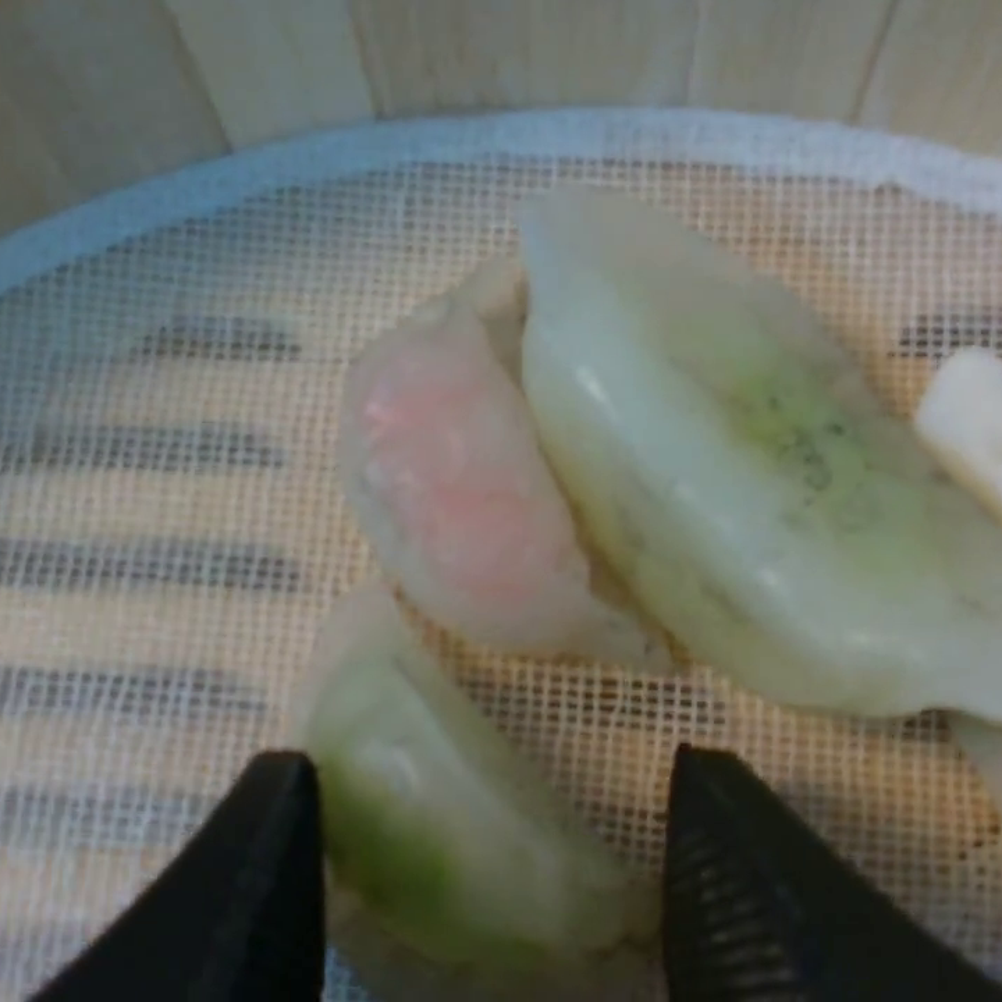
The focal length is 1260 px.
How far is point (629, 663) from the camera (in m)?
0.117
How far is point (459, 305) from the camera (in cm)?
12.3
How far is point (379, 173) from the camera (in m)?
0.139
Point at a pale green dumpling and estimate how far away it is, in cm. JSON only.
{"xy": [792, 537], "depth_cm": 10.5}
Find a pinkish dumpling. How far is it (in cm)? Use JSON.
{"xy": [464, 517], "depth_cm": 11.5}
